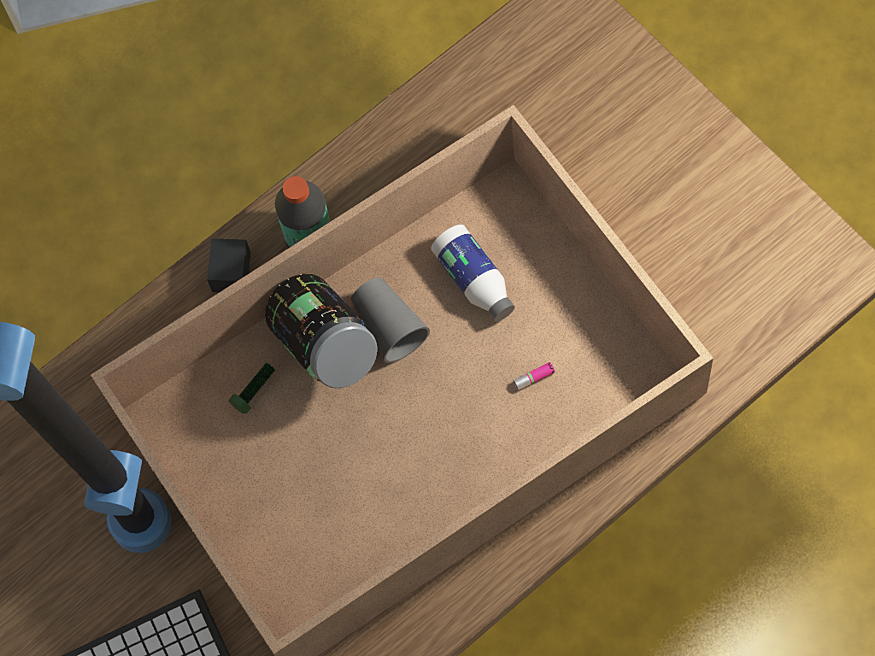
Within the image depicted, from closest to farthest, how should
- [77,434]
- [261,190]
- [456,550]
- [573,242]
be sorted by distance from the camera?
1. [77,434]
2. [456,550]
3. [573,242]
4. [261,190]

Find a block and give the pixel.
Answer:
(227, 262)

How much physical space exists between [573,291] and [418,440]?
0.877 ft

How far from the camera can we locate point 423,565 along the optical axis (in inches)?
93.34

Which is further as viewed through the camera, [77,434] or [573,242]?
[573,242]

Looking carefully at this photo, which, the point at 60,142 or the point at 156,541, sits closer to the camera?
the point at 156,541

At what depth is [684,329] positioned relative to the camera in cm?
240.8

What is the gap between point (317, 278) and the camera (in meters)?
2.513

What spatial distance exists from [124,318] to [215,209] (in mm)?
1070

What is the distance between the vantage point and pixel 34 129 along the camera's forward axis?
371.4 cm

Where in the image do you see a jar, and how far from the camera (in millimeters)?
(320, 330), 2419 millimeters

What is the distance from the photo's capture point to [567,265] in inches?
101.25

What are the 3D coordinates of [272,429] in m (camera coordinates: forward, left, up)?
(2.518, 0.199, -0.122)

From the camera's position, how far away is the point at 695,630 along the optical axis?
3.322 m

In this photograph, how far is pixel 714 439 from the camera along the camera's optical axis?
3.434 m

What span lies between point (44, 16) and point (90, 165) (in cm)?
31.1

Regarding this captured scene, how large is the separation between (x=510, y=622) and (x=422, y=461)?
0.918 meters

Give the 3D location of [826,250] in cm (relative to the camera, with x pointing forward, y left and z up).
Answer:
(256.2, -47.7, 9.5)

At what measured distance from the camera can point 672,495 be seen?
134.00 inches
